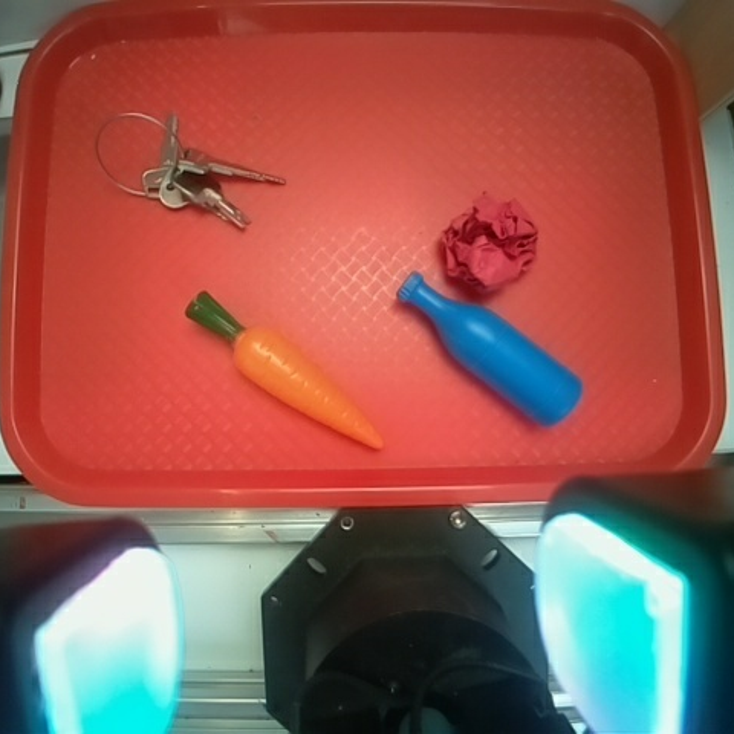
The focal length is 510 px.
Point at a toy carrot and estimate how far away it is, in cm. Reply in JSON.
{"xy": [269, 360], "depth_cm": 25.9}
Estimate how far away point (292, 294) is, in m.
0.287
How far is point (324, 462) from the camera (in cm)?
28.1
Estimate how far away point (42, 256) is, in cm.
28.4
